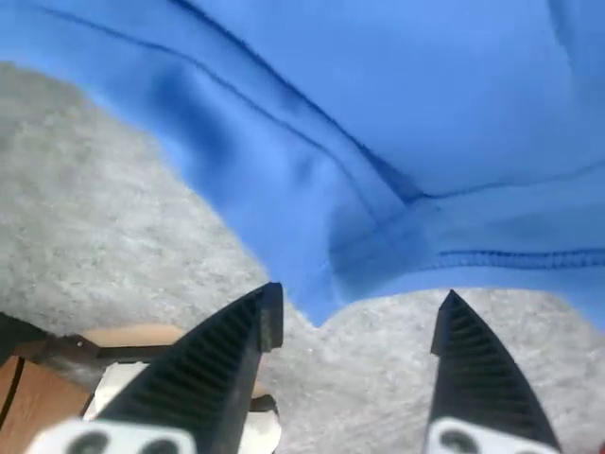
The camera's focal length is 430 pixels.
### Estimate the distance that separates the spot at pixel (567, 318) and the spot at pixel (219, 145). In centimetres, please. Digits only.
15.0

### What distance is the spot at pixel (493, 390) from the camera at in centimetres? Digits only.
8.6

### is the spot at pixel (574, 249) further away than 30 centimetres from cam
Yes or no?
no

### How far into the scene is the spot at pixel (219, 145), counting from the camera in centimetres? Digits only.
12.7

